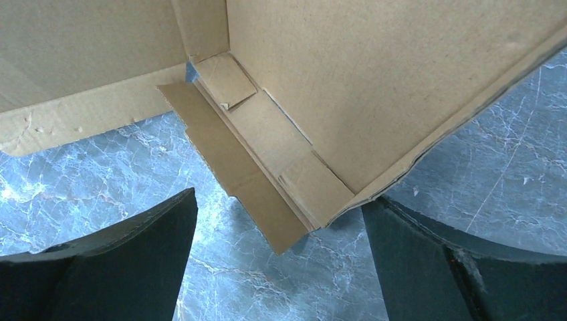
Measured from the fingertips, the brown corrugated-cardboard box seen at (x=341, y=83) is 64 mm away.
